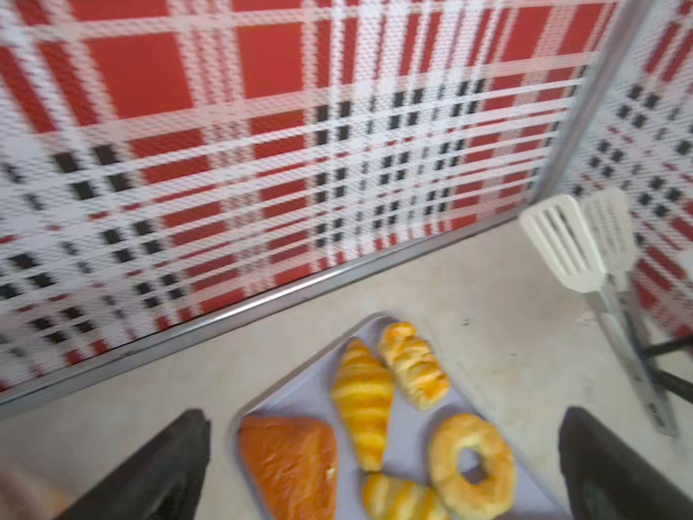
Input: Which way to the lilac tray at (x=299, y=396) from the tool tip, left or right?
A. left B. right
Output: A.
Input: How far is the bagel at (x=480, y=501) displaced vertically from the end effector's aim, in the end effector frame?
A. down by 34.4 centimetres B. up by 34.4 centimetres
Output: A.
Input: How far left or right should I steer the arm to line up with the bagel at (x=480, y=501)?
A. left by 10.9 centimetres B. right by 10.9 centimetres
Output: B.
Input: Sideways adjustment for the golden croissant at (x=363, y=385)?
A. left by 2.1 centimetres B. right by 2.1 centimetres
Output: A.
Input: What's the along-axis gap between the gripper tips and the golden croissant at (x=363, y=385)?
A. 25.2 centimetres B. 14.8 centimetres C. 8.7 centimetres
Output: A.
Input: What's the forward offset of the bagel at (x=480, y=501) from the fingertips along the tool axis?
A. 16.4 centimetres B. 9.6 centimetres
Output: A.
